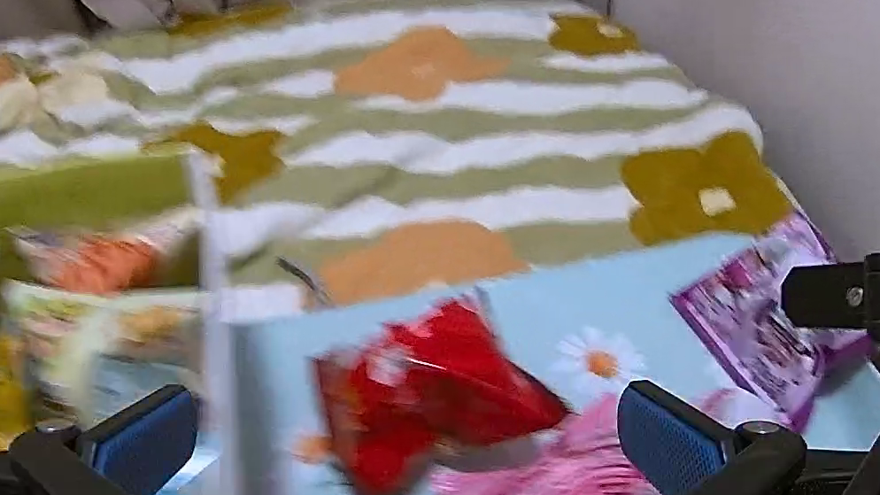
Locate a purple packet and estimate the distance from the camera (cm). x=764, y=325, 37.2 centimeters
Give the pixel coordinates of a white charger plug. The camera can't see the white charger plug from here.
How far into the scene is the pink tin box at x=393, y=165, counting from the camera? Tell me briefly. I can't see the pink tin box here.
